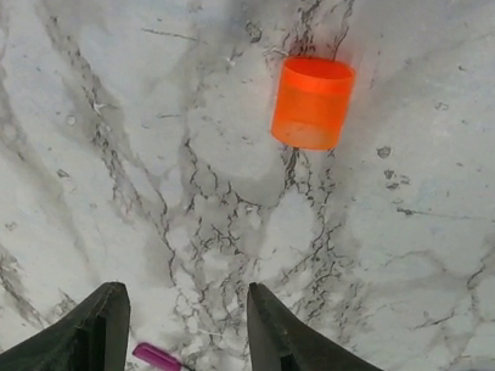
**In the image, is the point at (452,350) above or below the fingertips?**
below

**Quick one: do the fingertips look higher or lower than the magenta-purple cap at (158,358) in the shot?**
higher

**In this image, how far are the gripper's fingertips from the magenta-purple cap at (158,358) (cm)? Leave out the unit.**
25.9

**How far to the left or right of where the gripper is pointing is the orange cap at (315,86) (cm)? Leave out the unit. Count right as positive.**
4.5

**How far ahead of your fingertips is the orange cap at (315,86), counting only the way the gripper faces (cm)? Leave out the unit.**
6.5

